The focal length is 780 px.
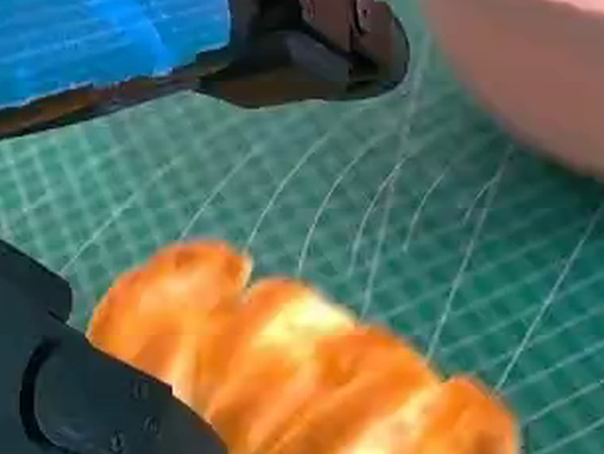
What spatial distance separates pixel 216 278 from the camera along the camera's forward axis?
0.188m

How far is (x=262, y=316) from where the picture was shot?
0.581 ft

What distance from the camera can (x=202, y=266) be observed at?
0.190m

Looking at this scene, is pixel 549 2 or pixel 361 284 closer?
pixel 549 2

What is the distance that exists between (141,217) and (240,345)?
10.6 cm

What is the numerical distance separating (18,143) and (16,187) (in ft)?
0.083

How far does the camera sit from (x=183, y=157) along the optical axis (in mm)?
283

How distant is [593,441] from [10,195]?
0.208 meters

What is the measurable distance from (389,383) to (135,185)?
0.474 feet

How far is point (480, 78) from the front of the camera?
22.4 centimetres

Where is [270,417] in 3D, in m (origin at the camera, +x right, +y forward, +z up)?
(-0.007, 0.163, -0.040)

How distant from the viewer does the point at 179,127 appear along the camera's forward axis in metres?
0.294

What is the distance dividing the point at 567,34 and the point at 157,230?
142 mm

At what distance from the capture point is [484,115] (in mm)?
284

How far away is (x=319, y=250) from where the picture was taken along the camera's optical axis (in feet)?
0.818

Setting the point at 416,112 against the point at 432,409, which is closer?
the point at 432,409

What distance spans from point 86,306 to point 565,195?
15.7 cm

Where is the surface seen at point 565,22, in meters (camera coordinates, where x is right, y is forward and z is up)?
(0.057, 0.177, 0.045)

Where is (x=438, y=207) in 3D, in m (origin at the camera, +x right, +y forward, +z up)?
(0.044, 0.257, 0.006)

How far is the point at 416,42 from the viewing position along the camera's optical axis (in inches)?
12.41
